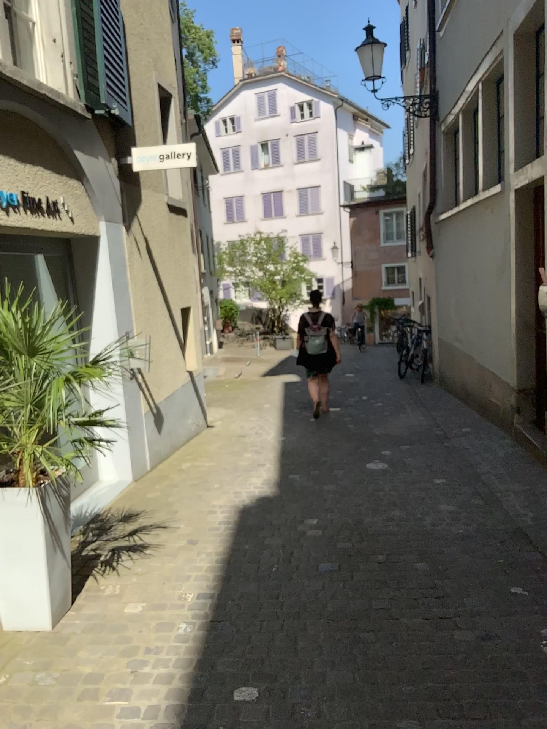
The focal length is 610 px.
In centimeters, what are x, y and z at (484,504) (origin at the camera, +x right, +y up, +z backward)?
(143, -97, -417)

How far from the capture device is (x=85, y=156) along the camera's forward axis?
462 centimetres

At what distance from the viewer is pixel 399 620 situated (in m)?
2.77

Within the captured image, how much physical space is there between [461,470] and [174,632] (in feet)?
9.70

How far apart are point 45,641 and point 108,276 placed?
9.61ft

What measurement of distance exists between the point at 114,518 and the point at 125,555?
0.68m

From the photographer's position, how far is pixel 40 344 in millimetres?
2826

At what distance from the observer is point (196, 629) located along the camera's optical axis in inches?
109

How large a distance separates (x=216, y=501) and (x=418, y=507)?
1.47 metres

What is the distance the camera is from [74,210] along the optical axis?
4426 millimetres

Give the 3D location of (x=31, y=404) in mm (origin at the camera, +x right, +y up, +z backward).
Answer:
(-1204, -208, -3025)

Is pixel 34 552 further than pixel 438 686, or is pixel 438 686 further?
pixel 34 552

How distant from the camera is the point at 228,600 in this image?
303cm

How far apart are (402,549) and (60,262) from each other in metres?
3.30

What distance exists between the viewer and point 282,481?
16.4 ft

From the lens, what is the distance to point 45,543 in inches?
110

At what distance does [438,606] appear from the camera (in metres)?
2.88

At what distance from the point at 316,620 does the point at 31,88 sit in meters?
3.49

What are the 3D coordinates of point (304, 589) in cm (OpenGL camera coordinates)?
(15, -116, -311)
